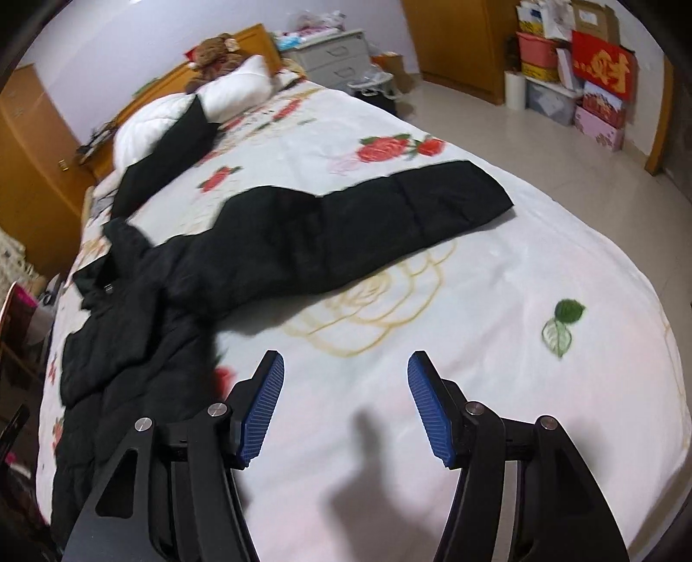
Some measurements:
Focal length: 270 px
(1) Which is more close to camera, the surface at (395,74) or the surface at (355,177)?
Solution: the surface at (355,177)
(2) Between the surface at (317,413) and the surface at (210,295), which is further from where the shot was taken?
Solution: the surface at (210,295)
(3) Compare the depth of the surface at (205,333) and the surface at (522,109). Which is farther?
Solution: the surface at (522,109)
(4) What distance separates the surface at (318,166) from the camera? (in inches) A rough figure will do.
Solution: roughly 16 inches
(5) How much is the distance from the surface at (317,413) to the surface at (395,74)? (in inches) A rough figure will do.
Solution: roughly 76 inches
(6) Between the surface at (210,295) and the surface at (318,166), what's the distance? (in inches) A rough figure will do.
Solution: roughly 12 inches
